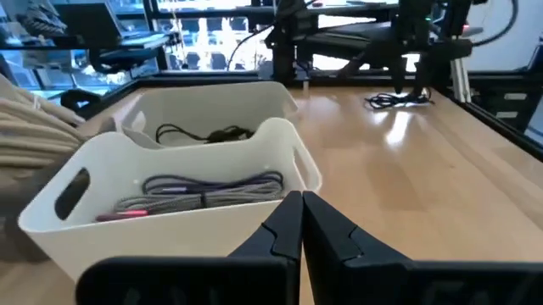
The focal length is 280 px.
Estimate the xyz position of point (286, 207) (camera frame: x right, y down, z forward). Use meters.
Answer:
(0.004, 0.017, 0.088)

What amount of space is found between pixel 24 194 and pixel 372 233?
0.293m

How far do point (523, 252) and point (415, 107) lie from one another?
0.361 meters

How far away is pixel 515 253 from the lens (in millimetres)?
235

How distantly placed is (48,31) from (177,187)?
2.667 metres

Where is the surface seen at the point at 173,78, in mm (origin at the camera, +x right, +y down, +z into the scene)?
(-257, -197, 699)

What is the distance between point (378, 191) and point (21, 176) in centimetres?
34.3

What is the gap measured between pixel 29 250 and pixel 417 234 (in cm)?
34.3

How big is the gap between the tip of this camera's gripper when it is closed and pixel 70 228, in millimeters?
139

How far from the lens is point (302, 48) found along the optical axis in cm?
97.8

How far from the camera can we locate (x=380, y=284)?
4.3 centimetres

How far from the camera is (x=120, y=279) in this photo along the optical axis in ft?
0.117

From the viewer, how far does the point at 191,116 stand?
41.2 centimetres

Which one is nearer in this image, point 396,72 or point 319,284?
point 319,284

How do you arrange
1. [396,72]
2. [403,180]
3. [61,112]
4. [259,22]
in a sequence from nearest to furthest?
[61,112], [403,180], [396,72], [259,22]

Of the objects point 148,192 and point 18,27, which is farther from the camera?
point 18,27

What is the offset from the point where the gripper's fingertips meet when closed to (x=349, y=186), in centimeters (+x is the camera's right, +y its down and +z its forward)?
(7.8, 1.8, 21.2)

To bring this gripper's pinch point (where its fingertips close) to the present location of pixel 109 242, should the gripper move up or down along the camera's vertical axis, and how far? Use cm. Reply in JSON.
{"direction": "down", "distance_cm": 3.5}

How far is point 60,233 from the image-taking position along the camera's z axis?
0.159 meters

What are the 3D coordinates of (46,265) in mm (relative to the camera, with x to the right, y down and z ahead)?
(-196, 95, 234)

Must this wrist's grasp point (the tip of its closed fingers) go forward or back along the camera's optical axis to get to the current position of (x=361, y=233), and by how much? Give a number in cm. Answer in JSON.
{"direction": "back", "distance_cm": 3.9}

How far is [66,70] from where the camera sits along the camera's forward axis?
2995mm

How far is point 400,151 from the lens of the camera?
39.2 cm

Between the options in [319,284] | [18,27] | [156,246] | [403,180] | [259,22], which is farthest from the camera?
[18,27]

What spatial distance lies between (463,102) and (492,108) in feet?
0.538

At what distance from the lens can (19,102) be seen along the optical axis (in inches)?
9.20

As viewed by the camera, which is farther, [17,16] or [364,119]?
[17,16]
